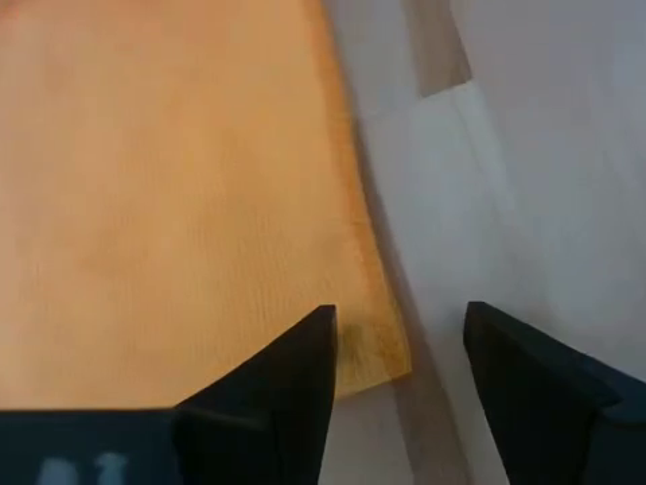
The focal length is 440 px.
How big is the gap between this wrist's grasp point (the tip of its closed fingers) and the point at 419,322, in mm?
6

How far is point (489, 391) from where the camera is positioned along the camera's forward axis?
0.087m

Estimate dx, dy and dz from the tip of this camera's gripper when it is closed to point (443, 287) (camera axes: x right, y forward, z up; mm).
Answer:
(12, 2, 9)

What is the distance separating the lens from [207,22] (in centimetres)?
15.1

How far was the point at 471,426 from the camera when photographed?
10.2cm

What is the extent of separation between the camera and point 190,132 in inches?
5.75

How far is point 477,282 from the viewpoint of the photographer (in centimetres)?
10.7

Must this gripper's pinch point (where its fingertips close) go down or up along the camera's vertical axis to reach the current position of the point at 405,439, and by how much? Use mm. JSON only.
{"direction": "down", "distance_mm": 29}

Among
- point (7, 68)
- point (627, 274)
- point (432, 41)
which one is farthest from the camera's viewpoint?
point (7, 68)

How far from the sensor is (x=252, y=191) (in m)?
0.134

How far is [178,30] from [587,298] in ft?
0.502

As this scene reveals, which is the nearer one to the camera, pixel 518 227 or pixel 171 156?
pixel 518 227

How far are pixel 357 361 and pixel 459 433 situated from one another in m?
0.031

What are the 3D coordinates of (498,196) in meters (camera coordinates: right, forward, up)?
(0.045, 0.109, 0.012)

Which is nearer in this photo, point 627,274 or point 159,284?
point 627,274

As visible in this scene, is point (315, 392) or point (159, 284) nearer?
point (315, 392)

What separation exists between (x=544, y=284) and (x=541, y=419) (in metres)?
0.043

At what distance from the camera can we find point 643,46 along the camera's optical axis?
0.334ft

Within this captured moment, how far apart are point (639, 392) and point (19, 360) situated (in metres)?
0.178

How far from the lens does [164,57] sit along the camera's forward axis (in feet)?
0.510

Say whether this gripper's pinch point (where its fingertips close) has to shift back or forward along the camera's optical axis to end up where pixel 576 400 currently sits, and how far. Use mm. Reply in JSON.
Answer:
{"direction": "back", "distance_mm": 51}

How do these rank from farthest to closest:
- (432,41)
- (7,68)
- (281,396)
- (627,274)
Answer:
1. (7,68)
2. (432,41)
3. (627,274)
4. (281,396)

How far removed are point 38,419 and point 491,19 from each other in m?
0.131

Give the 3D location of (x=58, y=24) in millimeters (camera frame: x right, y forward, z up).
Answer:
(-103, 178, 85)

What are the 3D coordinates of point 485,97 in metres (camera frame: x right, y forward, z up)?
(0.044, 0.114, 0.039)

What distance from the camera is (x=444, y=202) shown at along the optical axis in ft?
0.372

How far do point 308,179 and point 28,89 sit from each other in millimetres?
127
